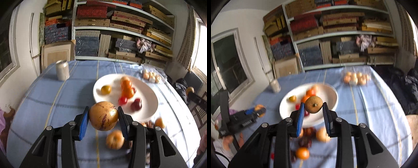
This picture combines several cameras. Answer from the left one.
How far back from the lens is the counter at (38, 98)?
The camera is 240 mm from the counter at (38, 98).
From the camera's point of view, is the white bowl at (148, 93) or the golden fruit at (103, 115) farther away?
That would be the white bowl.
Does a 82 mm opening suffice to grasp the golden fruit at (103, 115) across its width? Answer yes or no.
yes
